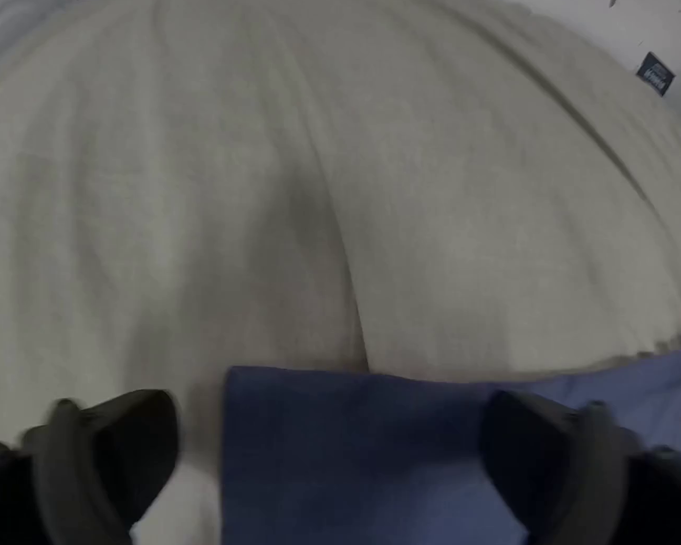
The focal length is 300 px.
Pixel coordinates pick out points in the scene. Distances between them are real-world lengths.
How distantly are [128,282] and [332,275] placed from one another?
7.9 centimetres

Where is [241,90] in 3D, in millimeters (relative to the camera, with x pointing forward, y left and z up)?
(139, 55, 101)

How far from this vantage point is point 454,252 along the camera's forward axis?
0.388 feet

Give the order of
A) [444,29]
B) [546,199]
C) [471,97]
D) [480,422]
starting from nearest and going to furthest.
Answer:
[480,422] < [546,199] < [471,97] < [444,29]

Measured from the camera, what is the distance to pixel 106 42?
0.523 ft

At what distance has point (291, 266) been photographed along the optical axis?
0.107 m

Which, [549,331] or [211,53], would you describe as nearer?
[549,331]

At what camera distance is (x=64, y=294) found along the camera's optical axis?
8.9 cm

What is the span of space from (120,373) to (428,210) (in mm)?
138

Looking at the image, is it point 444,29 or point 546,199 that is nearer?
point 546,199

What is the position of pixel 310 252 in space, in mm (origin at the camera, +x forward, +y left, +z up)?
(110, 11, 7)

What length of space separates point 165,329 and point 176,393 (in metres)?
0.023

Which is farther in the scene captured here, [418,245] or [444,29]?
[444,29]

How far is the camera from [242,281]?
103 millimetres

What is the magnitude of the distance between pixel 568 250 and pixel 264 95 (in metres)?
0.183

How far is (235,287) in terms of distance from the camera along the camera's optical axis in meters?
0.102

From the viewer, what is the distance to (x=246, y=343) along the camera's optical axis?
0.096m

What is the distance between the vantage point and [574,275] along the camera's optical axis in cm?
12.4

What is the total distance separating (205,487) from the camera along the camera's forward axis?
0.265 ft

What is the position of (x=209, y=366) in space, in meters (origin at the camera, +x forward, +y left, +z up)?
(0.091, 0.043, -0.032)

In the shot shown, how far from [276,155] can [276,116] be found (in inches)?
1.09

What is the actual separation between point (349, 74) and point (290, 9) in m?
0.128

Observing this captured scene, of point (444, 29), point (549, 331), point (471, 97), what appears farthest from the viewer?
point (444, 29)
